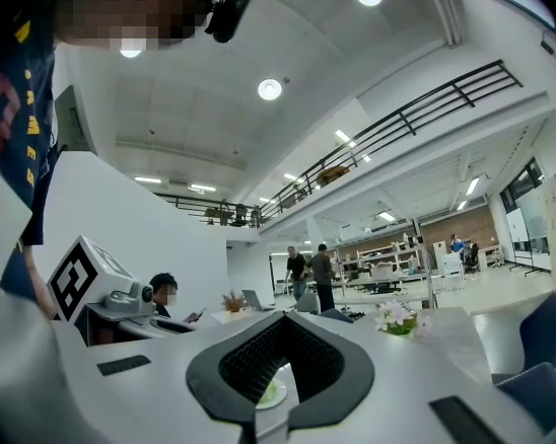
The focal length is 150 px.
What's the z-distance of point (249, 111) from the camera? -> That's 423.5 cm.
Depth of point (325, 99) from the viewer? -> Estimated at 349.5 cm.
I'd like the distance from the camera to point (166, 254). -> Somewhere near 214.1 cm.
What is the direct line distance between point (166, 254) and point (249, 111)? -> The distance is about 451.5 cm.
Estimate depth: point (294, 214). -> Somewhere near 414.6 cm.
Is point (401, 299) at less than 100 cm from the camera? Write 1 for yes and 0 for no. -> 0
